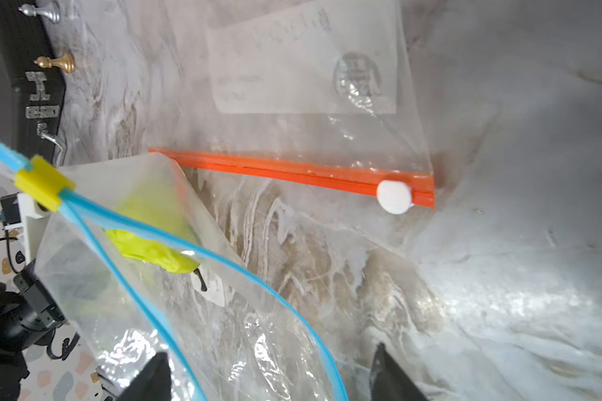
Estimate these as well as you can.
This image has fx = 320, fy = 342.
How far ahead of the fingertips is the white label located at (307, 59), measured along the gripper's pointing direction?

0.119 m

From the wrist cam's point of view, where is the white label located at (307, 59) relative to the gripper's aim, horizontally and vertically?

0.018 m to the right, 0.069 m up

